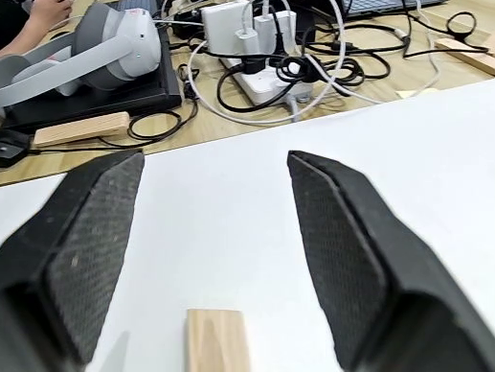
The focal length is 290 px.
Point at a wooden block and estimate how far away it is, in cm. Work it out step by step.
Pixel: (216, 331)
Opposite edges: (188, 340), (245, 340)
Size in the image = 245 − 188 = 57 px
Actual size ≈ 3.6 cm
Distance = focal length × actual size ÷ size in the image = 290 × 3.6 ÷ 57 = 18.3 cm
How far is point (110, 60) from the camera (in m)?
0.376
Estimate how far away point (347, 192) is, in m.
0.065
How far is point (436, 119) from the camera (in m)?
0.313
